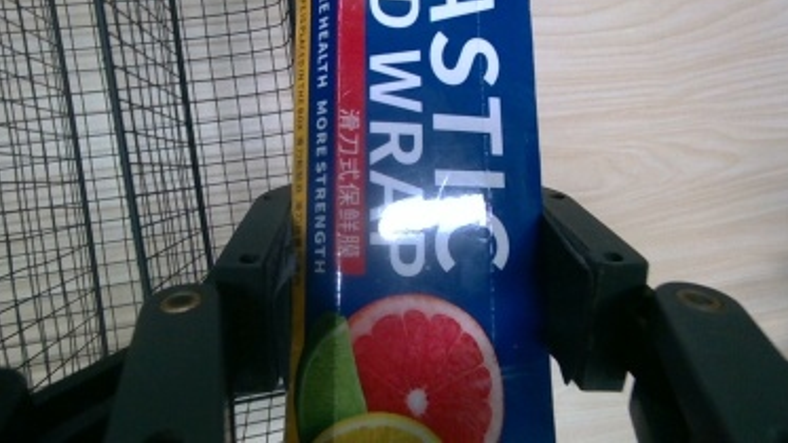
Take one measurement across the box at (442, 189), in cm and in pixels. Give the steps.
Real span: about 4.7 cm
Edges: (294, 189), (539, 189)
Span in pixels = 539 - 294 = 245 px
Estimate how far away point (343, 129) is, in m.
0.082
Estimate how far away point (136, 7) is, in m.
0.303
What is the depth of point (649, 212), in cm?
36.5
